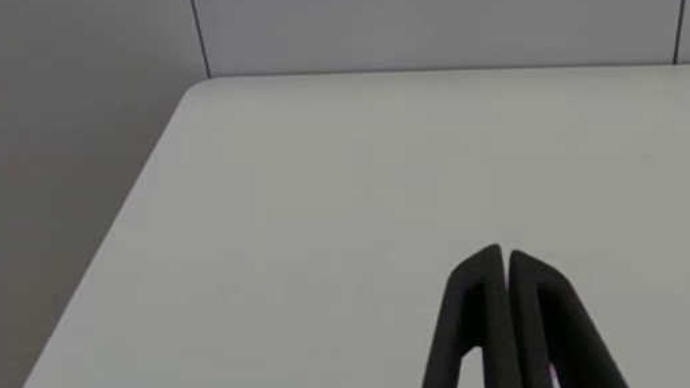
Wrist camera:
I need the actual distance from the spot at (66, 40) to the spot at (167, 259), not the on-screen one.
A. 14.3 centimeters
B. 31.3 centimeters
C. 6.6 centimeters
B
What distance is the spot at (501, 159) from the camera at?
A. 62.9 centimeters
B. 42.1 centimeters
A
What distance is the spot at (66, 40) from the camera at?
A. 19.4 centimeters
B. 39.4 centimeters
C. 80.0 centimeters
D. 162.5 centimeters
C
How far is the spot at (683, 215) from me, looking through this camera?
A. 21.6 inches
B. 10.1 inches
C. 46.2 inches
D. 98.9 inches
A
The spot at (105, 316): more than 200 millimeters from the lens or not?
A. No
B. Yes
B
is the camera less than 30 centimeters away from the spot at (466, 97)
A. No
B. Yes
A
